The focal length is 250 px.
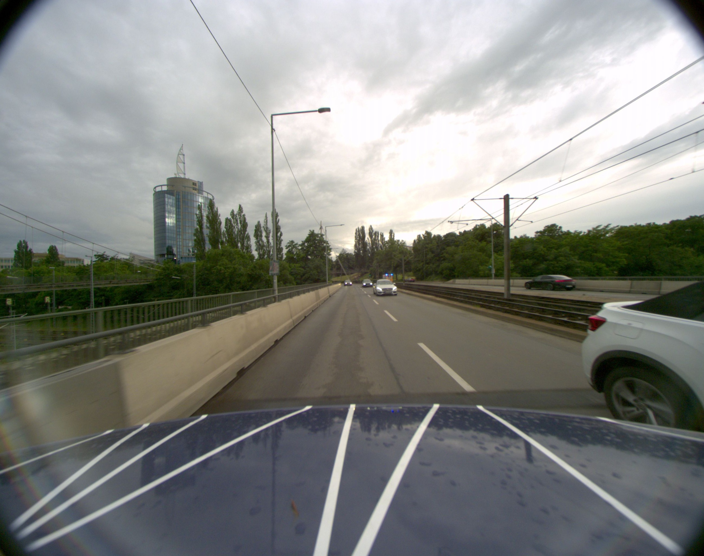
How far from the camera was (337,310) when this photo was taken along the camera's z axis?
12875 mm

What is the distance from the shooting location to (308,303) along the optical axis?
11.5 m

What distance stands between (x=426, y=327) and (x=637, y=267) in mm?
67870

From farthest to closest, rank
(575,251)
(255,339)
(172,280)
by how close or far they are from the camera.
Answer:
(172,280)
(575,251)
(255,339)

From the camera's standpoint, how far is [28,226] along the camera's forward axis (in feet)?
113

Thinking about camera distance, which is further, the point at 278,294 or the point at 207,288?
the point at 207,288

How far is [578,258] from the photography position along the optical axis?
4703 centimetres

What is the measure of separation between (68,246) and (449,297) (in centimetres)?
6251

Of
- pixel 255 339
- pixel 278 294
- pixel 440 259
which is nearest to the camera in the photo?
pixel 255 339

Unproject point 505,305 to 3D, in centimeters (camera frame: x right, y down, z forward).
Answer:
(812, 131, 1323)

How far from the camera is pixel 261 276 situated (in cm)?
5015

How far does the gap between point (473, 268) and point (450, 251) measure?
49.2 ft

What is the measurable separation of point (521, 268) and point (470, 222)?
4336 cm

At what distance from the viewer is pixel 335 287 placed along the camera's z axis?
31.0 metres

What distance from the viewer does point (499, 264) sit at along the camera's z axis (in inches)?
1839

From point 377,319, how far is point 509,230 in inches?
421

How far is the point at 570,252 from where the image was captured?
4397cm

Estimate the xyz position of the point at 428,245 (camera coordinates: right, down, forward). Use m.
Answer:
(21.68, -10.11, 71.07)

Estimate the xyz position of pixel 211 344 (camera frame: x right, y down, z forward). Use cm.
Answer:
(-208, 93, 364)

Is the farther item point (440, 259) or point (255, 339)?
point (440, 259)

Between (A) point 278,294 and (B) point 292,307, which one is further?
(A) point 278,294

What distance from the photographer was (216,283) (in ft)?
173

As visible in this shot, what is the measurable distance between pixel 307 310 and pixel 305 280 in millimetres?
60086
